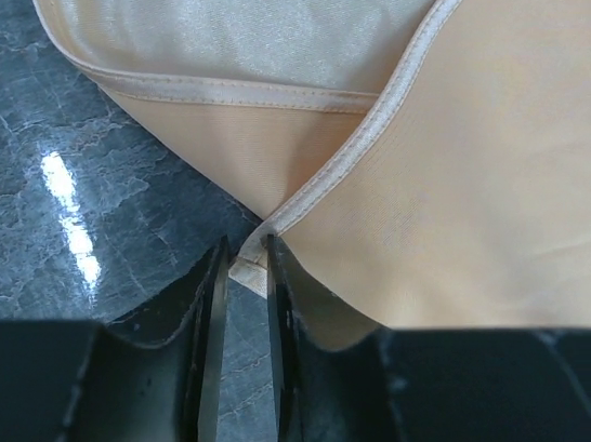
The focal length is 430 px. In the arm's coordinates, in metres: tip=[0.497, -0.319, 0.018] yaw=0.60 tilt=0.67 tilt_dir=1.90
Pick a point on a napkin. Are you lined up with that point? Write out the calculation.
Napkin: at (440, 150)
Where the gripper would land if lowered vertically: (246, 248)
Offset right in the picture: about 0.073 m
Offset up in the picture: about 0.032 m
Picture right, in the arm's axes = (cos(yaw), sin(yaw)) = (cos(0.60), sin(0.60)) = (0.825, 0.565)
Picture up, in the arm's axes = (-sin(yaw), cos(yaw)) = (-0.565, 0.825)
Move = offset right * picture right + offset up * picture up = 0.073 * (0.825, 0.565) + 0.032 * (-0.565, 0.825) = (0.042, 0.068) m
New position = tip + move = (0.497, -0.319) + (0.042, 0.068) = (0.539, -0.251) m
Length of the move = sqrt(0.042^2 + 0.068^2) = 0.080 m
Lined up (within 0.02 m)? 0.080 >= 0.02, so no
